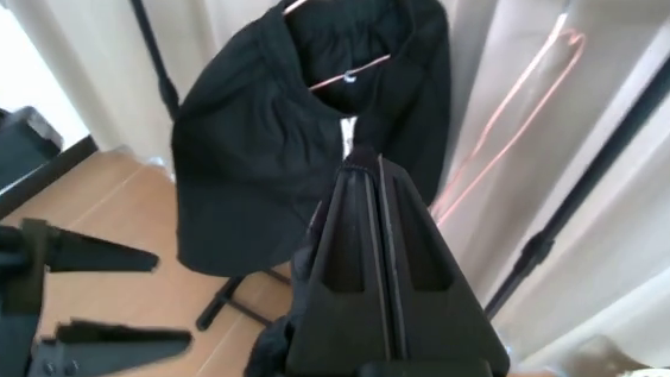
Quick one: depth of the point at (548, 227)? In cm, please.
The camera is 53.1 cm from the point at (548, 227).
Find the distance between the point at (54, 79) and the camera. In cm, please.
That's 157.9 cm.
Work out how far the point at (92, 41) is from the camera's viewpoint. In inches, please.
It's about 50.4 in away.
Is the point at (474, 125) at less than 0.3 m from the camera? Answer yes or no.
no
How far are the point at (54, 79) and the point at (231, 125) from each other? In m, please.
They're about 1.539 m apart.
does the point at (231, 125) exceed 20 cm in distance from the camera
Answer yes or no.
yes
